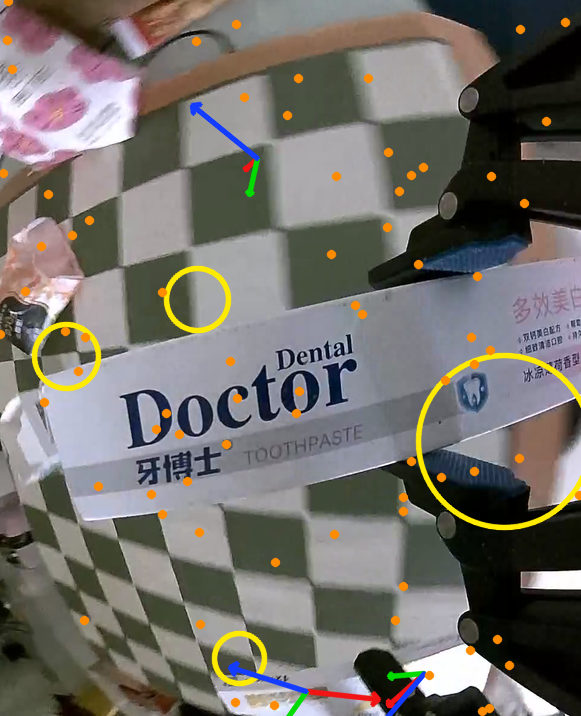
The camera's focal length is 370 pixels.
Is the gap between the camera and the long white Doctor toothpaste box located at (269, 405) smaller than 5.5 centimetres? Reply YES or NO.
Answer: NO
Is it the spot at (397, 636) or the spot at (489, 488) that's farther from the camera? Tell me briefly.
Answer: The spot at (397, 636) is further.
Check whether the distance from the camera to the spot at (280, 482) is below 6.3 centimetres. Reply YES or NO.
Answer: NO
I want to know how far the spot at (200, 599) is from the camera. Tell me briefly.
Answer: Looks like 34.7 centimetres.
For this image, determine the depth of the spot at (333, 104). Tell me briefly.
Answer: Around 23.8 centimetres.
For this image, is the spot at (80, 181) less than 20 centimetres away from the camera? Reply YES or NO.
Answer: NO
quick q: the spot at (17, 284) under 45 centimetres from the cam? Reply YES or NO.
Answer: YES
